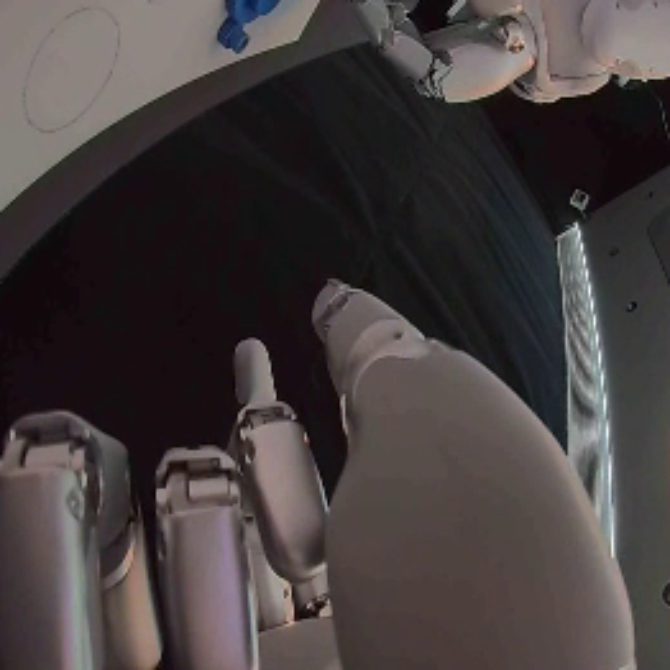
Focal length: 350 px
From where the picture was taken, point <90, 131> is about 19.3 cm away.
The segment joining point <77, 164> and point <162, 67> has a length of 8.4 cm.
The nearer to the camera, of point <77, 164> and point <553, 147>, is point <77, 164>.
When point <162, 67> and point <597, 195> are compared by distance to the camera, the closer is point <162, 67>.
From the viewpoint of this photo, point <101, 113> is 19.2 cm away.
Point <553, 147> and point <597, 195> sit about 60.3 cm from each other.
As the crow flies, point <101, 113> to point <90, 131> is 1.2 cm.
